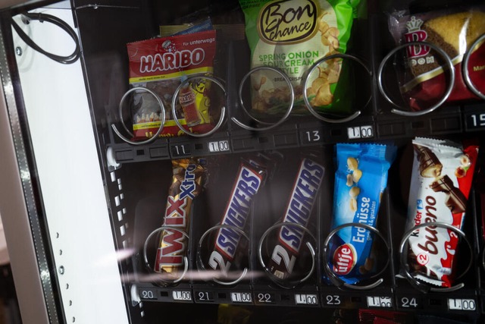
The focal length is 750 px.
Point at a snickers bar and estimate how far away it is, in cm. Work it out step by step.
Location: (297, 216)
Endpoints: (277, 277), (314, 162)
Size in pixels = √((314 - 277)² + (277 - 162)²) = 121 px
Physical size ≈ 12.5 cm
Depth = focal length × physical size / size in pixels = 750 × 12.5 / 121 = 77.5 cm
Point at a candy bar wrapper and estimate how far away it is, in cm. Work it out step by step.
Location: (438, 206)
Endpoints: (430, 283), (444, 140)
Size in pixels = √((444 - 430)² + (283 - 140)²) = 144 px
Physical size ≈ 13.7 cm
Depth = focal length × physical size / size in pixels = 750 × 13.7 / 144 = 71.4 cm
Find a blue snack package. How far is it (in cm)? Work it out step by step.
Location: (358, 206)
Endpoints: (345, 281), (367, 143)
Size in pixels = √((367 - 345)² + (281 - 143)²) = 140 px
Physical size ≈ 13.9 cm
Depth = focal length × physical size / size in pixels = 750 × 13.9 / 140 = 74.5 cm
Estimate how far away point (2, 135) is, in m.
0.733
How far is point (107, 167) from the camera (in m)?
0.816
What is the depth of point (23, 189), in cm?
73.6
